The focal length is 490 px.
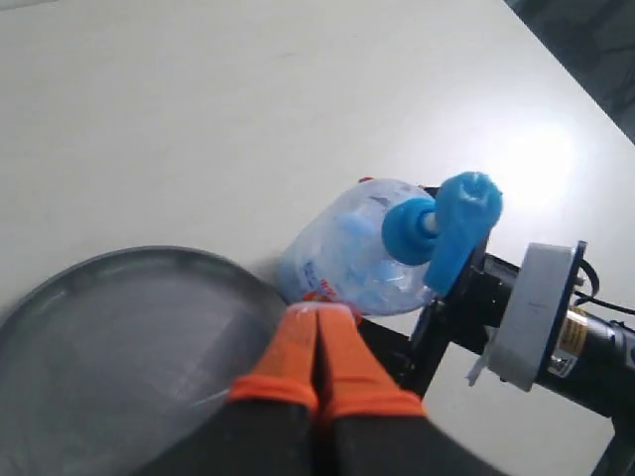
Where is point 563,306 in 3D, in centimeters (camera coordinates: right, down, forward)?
(13.0, 4.8, 26.0)

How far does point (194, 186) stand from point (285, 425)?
41.0cm

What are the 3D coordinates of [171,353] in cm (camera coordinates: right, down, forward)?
(-11.4, 10.8, 38.6)

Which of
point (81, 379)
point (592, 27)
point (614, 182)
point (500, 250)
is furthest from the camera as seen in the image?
point (592, 27)

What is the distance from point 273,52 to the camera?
1.894ft

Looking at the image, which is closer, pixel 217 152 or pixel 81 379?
pixel 81 379

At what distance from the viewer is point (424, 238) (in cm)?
25.0

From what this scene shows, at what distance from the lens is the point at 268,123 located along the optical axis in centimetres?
52.6

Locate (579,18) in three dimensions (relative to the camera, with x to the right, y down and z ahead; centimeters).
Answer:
(110.3, -82.6, 206.2)

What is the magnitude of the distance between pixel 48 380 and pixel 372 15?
0.578 meters

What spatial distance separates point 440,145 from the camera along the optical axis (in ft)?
1.995

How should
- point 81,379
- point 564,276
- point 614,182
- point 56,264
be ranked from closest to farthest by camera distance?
point 564,276
point 81,379
point 56,264
point 614,182

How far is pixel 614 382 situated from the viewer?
0.967 feet

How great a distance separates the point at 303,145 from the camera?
52.9 cm

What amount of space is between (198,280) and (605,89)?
86.30 inches

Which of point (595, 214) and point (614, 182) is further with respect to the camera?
point (614, 182)

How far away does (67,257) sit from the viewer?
392mm

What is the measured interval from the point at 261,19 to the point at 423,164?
26.3 centimetres

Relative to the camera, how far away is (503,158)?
641 millimetres

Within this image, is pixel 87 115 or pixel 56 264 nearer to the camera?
pixel 56 264

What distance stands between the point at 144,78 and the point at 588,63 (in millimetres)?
2137

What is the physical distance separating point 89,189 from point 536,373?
0.367 meters

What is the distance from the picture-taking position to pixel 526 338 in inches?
10.69
